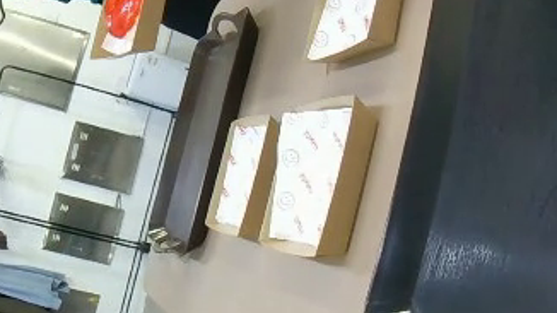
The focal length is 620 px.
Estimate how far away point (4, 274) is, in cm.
393.7
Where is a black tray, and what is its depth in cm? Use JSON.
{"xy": [554, 259], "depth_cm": 29.4}
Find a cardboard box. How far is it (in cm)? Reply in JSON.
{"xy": [236, 214], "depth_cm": 75.6}
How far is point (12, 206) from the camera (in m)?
4.032
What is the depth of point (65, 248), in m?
4.171
